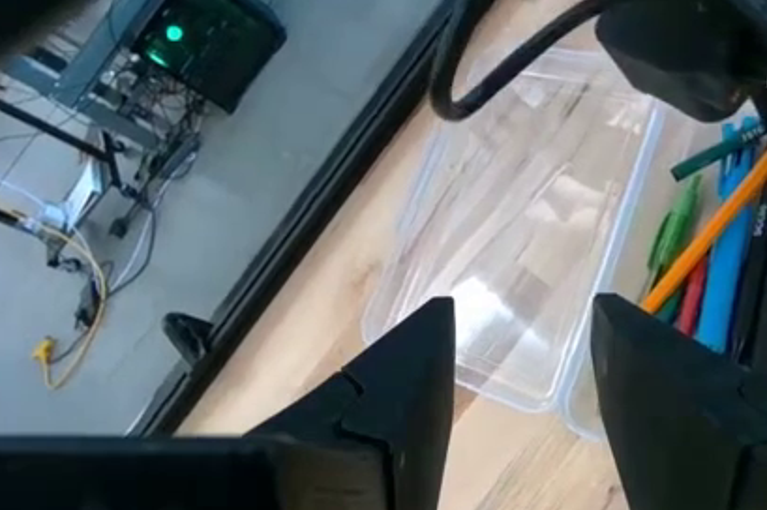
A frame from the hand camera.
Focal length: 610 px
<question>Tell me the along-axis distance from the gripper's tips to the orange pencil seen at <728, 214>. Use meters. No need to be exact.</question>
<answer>0.18 meters</answer>
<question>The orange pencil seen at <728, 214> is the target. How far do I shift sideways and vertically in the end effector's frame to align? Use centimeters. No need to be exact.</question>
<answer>right: 11 centimeters; down: 4 centimeters</answer>
